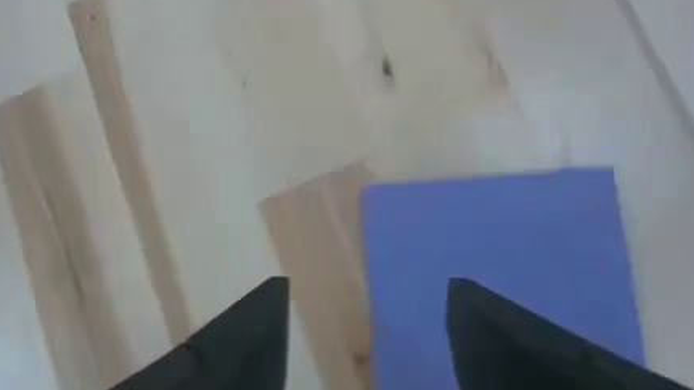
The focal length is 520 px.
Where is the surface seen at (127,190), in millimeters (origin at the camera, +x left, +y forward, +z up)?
(77, 178, 2)

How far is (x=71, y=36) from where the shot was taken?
191 mm

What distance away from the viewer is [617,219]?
15.4cm

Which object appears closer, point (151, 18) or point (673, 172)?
point (673, 172)

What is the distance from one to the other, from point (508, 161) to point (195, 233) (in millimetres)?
104

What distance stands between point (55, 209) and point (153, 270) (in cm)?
4.4

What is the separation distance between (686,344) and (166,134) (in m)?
0.173

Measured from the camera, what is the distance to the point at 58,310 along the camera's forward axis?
17.5 centimetres

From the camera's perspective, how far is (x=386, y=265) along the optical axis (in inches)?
6.26

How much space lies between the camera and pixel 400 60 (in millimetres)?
173

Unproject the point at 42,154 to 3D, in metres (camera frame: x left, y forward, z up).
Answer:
(0.111, 0.185, 0.015)

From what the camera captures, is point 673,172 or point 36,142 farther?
point 36,142

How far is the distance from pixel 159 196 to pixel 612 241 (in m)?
0.143

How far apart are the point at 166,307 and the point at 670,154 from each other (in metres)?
0.164

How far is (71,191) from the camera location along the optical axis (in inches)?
7.13

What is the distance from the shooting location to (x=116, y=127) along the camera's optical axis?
0.599ft

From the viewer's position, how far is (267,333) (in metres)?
0.079

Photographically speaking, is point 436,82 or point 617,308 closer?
point 617,308

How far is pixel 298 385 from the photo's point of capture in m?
0.161

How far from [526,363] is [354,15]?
0.136 m

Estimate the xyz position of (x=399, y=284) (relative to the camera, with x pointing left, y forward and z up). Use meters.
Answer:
(-0.015, 0.157, -0.027)
